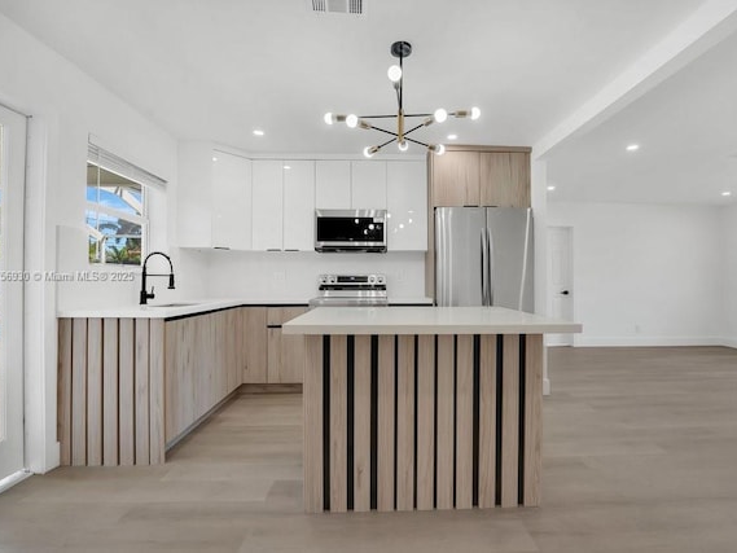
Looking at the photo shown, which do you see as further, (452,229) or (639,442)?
(452,229)

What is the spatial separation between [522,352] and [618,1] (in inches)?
68.0

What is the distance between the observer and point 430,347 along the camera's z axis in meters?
1.85

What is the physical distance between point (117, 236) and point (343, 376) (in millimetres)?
2419

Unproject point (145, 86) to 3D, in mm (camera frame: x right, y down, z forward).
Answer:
(-1523, -1307, 2737)

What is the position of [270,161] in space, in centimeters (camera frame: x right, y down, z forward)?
(-101, -120, 408)

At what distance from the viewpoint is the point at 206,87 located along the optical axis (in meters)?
2.72

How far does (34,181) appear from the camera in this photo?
7.52 ft

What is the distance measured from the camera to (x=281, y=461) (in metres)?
2.40

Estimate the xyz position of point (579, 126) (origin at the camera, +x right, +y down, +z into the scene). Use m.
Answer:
(1.63, -1.16, 2.91)

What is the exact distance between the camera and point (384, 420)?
6.09 feet

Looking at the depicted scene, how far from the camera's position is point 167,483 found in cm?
217

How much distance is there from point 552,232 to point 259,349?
5.24 m

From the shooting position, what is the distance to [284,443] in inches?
106

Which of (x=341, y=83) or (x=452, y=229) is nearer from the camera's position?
(x=341, y=83)

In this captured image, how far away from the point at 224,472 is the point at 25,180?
6.60 ft

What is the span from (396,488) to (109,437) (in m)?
1.76

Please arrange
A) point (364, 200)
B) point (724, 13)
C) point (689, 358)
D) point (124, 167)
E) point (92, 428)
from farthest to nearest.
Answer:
point (689, 358) > point (364, 200) > point (124, 167) > point (92, 428) > point (724, 13)

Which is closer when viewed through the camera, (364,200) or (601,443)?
(601,443)

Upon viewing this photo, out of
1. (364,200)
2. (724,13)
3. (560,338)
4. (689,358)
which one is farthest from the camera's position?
(560,338)

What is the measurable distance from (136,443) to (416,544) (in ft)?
5.83

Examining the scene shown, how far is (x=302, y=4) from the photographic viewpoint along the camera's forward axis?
1.86 meters

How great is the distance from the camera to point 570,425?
2.90 meters
